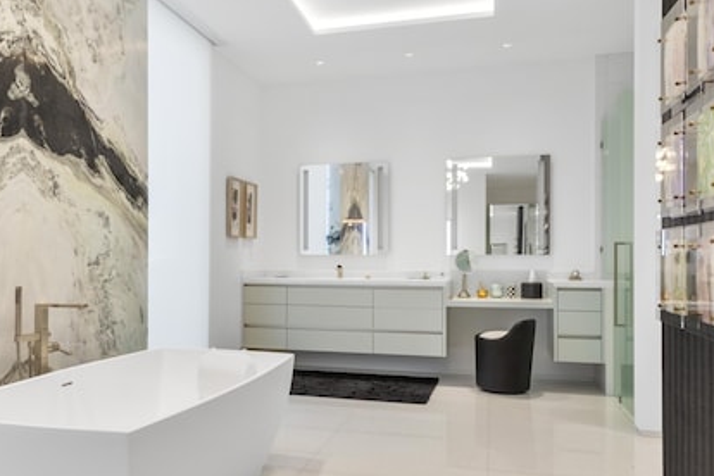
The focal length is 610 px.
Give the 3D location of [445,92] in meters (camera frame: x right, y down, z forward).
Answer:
(0.83, -1.39, 6.08)

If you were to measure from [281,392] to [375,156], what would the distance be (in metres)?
3.63

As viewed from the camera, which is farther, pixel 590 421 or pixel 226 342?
pixel 226 342

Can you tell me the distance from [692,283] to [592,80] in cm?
383

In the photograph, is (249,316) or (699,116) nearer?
(699,116)

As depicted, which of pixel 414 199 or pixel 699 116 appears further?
pixel 414 199

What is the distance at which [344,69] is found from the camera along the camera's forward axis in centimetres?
596

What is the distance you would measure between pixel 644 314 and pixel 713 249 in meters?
2.14

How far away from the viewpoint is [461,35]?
17.0 ft

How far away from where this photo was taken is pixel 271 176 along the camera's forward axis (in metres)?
6.37

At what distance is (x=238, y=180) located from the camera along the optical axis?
5.73 metres

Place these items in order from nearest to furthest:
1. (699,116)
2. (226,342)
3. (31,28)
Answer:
(699,116)
(31,28)
(226,342)

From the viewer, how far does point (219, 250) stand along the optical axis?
532cm

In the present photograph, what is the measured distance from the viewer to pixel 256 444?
2.67m

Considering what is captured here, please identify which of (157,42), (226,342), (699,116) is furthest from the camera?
(226,342)

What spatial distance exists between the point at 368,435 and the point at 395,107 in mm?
3455

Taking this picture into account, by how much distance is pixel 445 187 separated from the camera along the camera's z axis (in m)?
6.01

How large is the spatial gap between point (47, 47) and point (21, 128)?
0.49 m

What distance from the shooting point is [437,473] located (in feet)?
10.5

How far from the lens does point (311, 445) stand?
140 inches

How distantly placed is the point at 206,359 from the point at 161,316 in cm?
102

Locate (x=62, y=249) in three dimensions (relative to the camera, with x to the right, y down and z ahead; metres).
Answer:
(-1.55, 0.06, 3.08)

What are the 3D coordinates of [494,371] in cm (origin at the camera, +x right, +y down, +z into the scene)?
(111, 111, 514)
